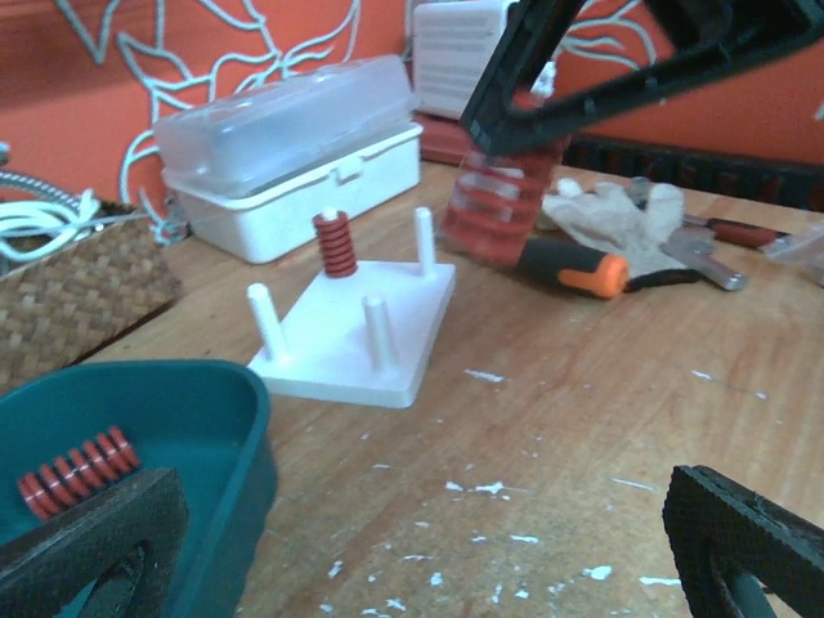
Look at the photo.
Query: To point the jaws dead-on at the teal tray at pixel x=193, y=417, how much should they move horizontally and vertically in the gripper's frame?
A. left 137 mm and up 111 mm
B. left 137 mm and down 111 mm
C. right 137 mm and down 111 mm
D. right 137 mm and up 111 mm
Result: B
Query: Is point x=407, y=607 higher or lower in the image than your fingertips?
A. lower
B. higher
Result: A
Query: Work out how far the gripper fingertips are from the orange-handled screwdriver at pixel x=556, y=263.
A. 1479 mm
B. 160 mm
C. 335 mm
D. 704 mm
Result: C
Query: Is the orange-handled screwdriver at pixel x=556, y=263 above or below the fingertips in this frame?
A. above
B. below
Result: A
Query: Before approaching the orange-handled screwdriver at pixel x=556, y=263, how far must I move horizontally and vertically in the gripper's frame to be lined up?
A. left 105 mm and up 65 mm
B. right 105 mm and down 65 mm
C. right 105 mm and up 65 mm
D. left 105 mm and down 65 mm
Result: B
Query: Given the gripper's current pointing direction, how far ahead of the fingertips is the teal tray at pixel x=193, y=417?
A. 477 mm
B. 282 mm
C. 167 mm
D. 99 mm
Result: C
